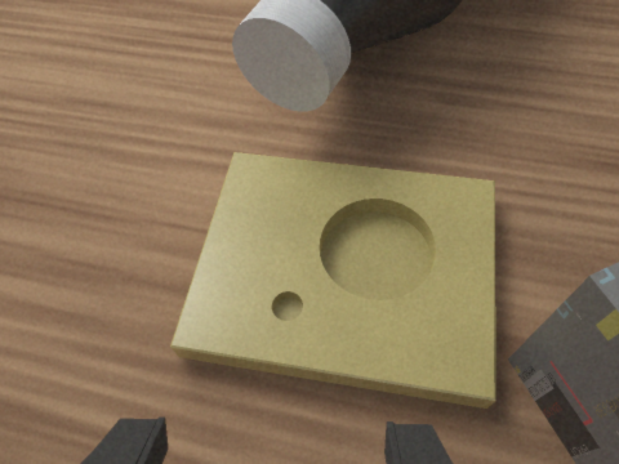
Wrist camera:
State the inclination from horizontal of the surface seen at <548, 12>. ~0°.
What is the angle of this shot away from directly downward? ~31°.
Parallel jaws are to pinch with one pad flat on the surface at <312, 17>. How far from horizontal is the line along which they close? ~62°.
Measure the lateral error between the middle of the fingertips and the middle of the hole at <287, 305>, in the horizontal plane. ~34 mm.
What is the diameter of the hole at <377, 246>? ~31 mm.
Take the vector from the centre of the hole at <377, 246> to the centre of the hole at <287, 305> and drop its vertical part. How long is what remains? ~29 mm.
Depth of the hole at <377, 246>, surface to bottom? ~7 mm.
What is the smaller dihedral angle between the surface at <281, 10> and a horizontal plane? ~0°.
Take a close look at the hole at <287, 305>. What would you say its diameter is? ~8 mm.
